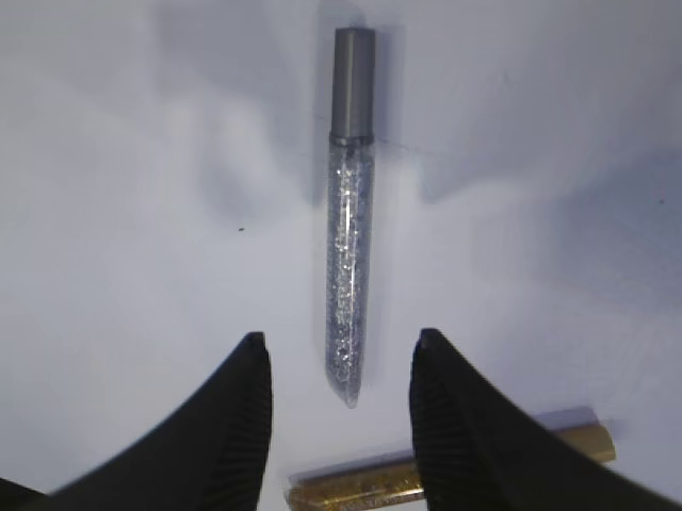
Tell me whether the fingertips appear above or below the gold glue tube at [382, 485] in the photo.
In the photo, the fingertips are above the gold glue tube at [382, 485].
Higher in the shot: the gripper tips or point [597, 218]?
Point [597, 218] is higher in the shot.
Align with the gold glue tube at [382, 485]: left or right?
Right.
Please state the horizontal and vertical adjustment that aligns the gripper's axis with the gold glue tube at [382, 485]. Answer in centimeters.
You'd move 1.8 centimeters right and 10.6 centimeters down.
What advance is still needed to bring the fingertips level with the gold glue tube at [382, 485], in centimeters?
Around 5.0 centimeters forward.
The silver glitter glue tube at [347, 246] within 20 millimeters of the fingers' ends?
No
